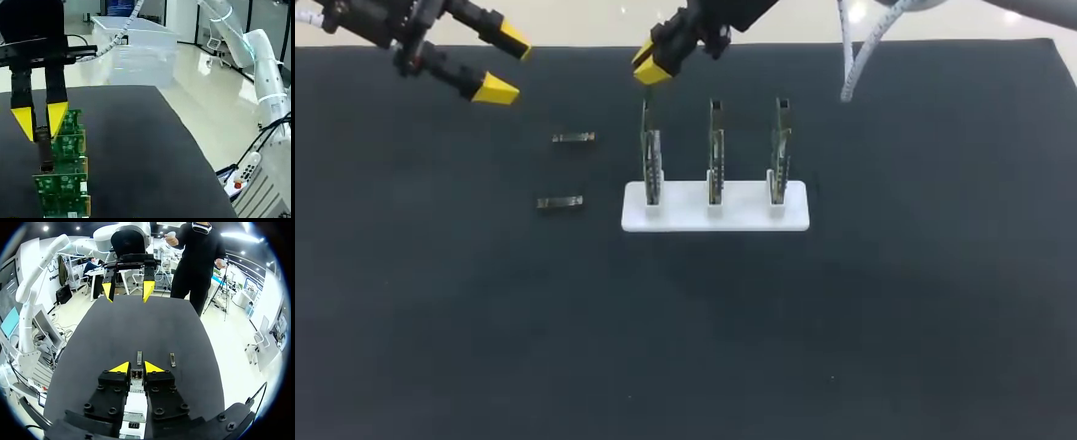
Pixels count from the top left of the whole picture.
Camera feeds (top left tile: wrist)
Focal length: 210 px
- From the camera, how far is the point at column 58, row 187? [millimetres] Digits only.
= 225
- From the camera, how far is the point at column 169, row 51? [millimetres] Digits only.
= 2589
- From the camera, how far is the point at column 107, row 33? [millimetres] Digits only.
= 2337
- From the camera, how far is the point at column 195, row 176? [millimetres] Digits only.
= 466
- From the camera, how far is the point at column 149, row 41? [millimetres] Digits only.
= 2436
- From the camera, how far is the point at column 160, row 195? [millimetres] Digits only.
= 402
